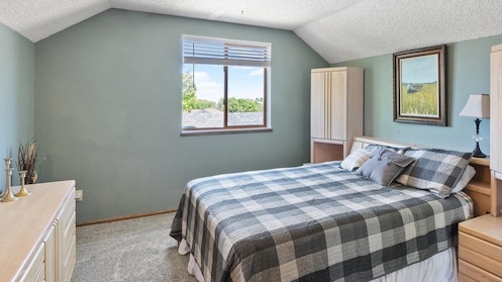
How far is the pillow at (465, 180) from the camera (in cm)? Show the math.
Opposite edges: (472, 165), (455, 193)
True size ≈ 28.5 cm
Size in pixels = √((472 - 455)² + (193 - 165)²) = 33 px
Focal length ≈ 290 px
Distance from the camera = focal length · true size / size in pixels = 290 · 28.5 / 33 = 250.5 cm
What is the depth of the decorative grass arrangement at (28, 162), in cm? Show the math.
Opposite edges: (28, 142), (28, 183)
True size ≈ 37.4 cm
Size in pixels = 183 - 142 = 41 px
Distance from the camera = focal length · true size / size in pixels = 290 · 37.4 / 41 = 264.5 cm
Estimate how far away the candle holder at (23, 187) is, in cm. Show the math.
Opposite edges: (20, 170), (25, 196)
True size ≈ 19.0 cm
Size in pixels = √((25 - 20)² + (196 - 170)²) = 26 px
Distance from the camera = focal length · true size / size in pixels = 290 · 19.0 / 26 = 211.9 cm
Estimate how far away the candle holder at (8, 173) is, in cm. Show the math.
Opposite edges: (5, 158), (11, 201)
True size ≈ 29.8 cm
Size in pixels = √((11 - 5)² + (201 - 158)²) = 43 px
Distance from the camera = focal length · true size / size in pixels = 290 · 29.8 / 43 = 201.0 cm
